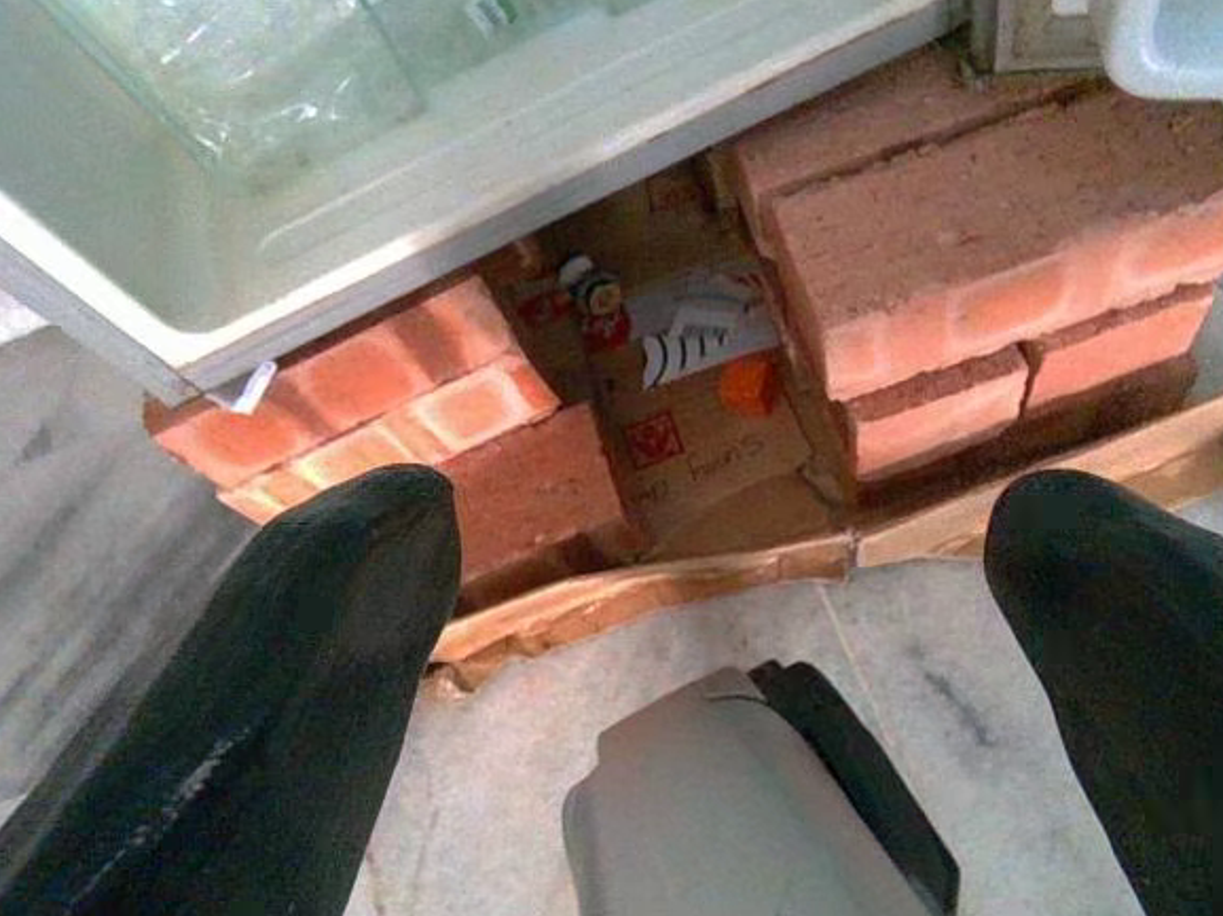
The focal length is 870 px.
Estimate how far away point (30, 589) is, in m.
0.69
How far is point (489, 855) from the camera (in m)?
0.49
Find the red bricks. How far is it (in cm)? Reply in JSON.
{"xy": [989, 227], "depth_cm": 37.5}
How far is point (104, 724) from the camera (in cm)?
5.9
